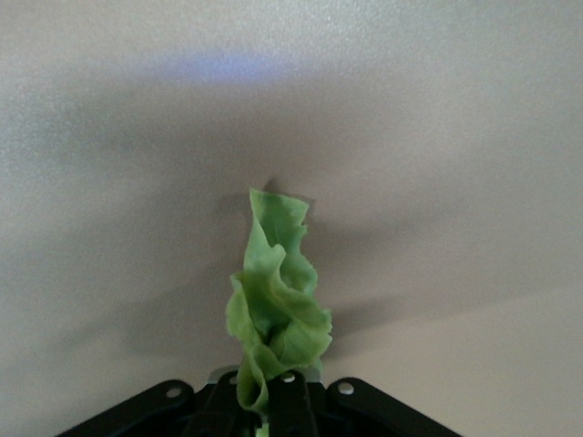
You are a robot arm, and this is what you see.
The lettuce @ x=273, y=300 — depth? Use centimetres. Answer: 13.0 cm
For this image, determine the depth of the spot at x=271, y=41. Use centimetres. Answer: 11.1 cm
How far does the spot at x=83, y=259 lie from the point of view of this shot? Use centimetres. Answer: 13.9 cm
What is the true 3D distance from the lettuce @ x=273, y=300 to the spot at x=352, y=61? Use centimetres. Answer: 8.8 cm
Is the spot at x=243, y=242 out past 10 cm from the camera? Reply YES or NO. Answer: YES
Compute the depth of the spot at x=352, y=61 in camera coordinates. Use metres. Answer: 0.115 m
